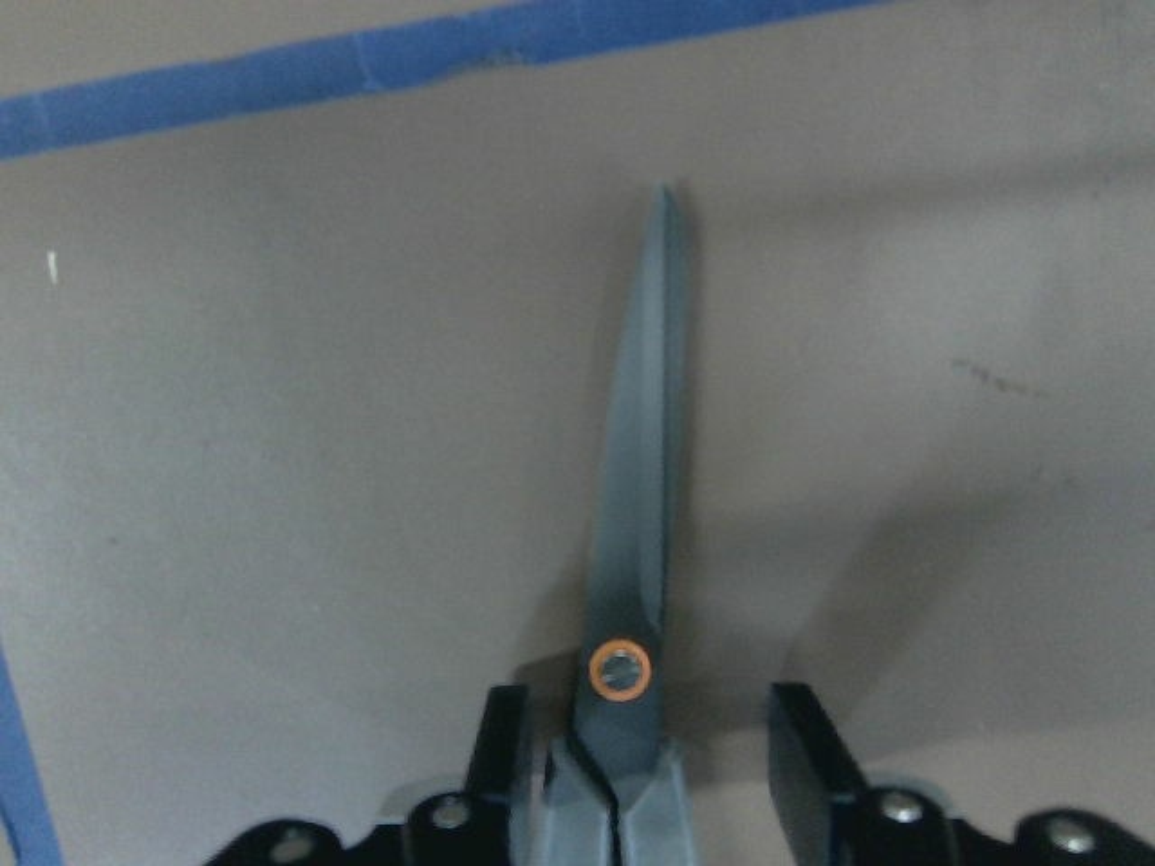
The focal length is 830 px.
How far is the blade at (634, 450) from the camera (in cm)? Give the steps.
True size ≈ 9.9 cm
Endpoints: (612, 788), (650, 216)
Apparent size = √((650 − 612)² + (788 − 216)²) = 573 px
Distance = focal length × true size / apparent size = 830 × 9.9 / 573 = 14.3 cm
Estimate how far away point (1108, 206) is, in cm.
14.0
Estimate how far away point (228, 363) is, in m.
0.148
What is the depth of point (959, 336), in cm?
14.4
